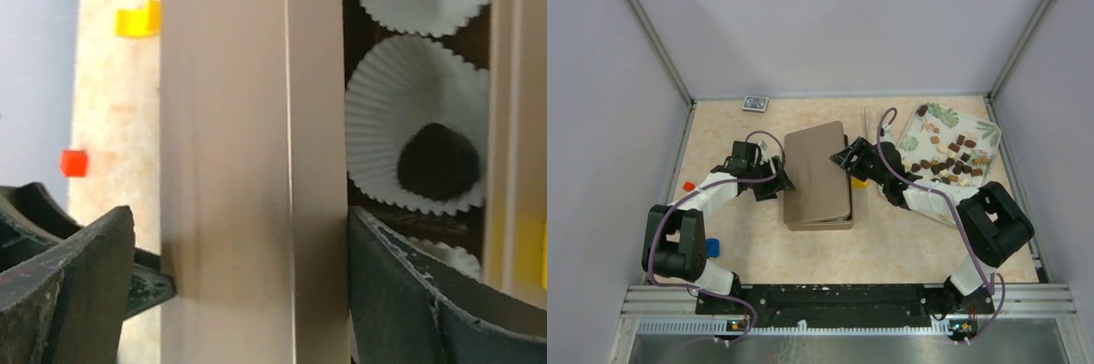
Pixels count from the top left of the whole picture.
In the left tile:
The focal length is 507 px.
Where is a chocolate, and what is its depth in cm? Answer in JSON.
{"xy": [437, 161], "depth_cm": 21.2}
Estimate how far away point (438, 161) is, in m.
0.212
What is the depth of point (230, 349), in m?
0.177
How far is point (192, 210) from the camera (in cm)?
24.1
